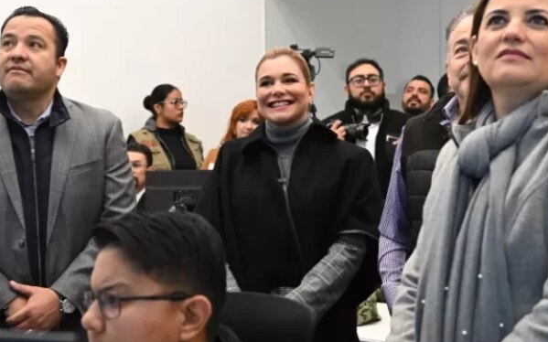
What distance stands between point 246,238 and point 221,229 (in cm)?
8

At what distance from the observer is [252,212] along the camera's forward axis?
2.52 metres

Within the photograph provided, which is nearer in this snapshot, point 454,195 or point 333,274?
point 454,195

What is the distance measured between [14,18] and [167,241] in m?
1.33

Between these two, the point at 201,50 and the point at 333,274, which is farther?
the point at 201,50

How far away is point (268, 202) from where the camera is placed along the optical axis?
252 cm

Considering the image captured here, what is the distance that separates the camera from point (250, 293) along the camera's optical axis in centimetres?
168

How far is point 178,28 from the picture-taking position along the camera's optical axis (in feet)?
22.4

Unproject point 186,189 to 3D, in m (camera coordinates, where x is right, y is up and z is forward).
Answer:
(-0.32, -0.07, 3.12)

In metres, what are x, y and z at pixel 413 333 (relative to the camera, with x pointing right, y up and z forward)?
(0.28, -0.32, 1.70)

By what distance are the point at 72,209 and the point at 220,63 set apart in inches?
197

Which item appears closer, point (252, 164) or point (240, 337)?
point (240, 337)

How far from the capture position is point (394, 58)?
8.56 metres

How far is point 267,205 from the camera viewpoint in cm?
252

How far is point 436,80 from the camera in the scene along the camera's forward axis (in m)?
8.68

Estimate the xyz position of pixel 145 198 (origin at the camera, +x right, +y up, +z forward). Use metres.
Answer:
(-0.49, -0.11, 3.25)

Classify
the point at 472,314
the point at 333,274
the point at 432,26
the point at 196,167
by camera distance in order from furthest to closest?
the point at 432,26, the point at 196,167, the point at 333,274, the point at 472,314

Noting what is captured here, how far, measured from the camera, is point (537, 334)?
1.40m

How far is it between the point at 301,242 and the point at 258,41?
5313mm

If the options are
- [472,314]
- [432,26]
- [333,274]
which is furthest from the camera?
[432,26]

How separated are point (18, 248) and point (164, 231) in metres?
1.04

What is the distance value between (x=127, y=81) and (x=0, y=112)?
407cm

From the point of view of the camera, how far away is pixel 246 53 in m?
7.49
